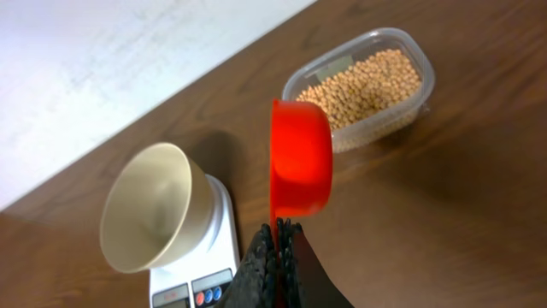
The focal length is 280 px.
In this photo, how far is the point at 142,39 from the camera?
500 millimetres

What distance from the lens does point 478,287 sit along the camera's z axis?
24.2 cm

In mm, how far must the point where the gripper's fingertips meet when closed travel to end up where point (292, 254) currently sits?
22

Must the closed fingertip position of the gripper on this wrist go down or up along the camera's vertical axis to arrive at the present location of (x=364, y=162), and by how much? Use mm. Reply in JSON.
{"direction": "up", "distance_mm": 22}

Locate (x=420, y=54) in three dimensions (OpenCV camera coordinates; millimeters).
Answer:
(154, -101, 283)

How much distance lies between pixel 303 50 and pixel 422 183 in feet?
0.952

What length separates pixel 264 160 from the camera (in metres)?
0.417

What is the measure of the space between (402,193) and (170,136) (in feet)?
1.446

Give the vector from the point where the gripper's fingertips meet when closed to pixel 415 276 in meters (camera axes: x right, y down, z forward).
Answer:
(0.141, 0.086, 0.172)

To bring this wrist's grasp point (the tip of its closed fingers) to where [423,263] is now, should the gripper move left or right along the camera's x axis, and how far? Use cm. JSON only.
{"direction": "right", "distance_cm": 14.9}

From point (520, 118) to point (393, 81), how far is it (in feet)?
0.420

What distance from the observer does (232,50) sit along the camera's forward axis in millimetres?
555

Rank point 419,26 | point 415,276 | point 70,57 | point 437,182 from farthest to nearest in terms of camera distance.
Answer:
point 70,57 → point 419,26 → point 437,182 → point 415,276

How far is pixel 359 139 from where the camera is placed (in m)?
0.309

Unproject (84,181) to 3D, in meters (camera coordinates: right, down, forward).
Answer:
(-0.451, 0.071, 0.664)

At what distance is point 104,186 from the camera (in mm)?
608

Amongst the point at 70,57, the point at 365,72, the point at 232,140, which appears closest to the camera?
the point at 365,72

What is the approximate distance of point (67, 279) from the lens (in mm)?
540

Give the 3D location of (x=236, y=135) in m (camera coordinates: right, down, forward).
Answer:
(-0.058, -0.028, 0.467)

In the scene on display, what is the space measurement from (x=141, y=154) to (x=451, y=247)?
39.3cm

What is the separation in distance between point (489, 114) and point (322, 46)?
0.838 ft

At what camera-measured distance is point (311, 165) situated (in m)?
0.094

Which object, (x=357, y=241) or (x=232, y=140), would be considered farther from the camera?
(x=232, y=140)

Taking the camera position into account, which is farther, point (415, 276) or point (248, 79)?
point (248, 79)

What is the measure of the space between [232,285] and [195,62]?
556mm

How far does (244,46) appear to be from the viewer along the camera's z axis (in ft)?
1.821

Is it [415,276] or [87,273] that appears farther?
[87,273]
